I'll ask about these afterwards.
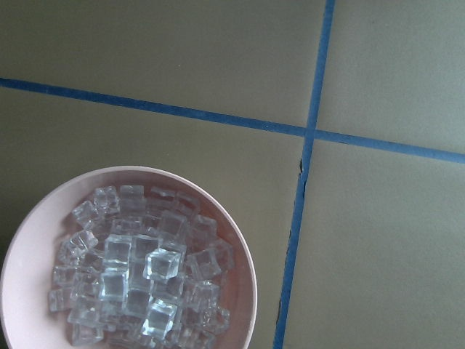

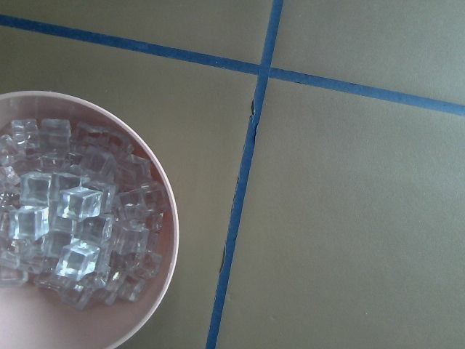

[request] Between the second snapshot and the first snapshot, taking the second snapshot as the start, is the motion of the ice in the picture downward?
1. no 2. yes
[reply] 2
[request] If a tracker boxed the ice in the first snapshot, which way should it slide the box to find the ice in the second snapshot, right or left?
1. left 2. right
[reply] 1
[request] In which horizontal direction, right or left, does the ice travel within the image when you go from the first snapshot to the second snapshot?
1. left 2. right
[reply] 1
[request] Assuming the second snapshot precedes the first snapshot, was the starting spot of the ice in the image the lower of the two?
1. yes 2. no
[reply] 2
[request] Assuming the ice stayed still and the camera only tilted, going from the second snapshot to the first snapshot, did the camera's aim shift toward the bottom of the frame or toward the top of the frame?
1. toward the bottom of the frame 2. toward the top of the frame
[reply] 2
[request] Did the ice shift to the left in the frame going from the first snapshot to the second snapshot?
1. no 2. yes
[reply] 2
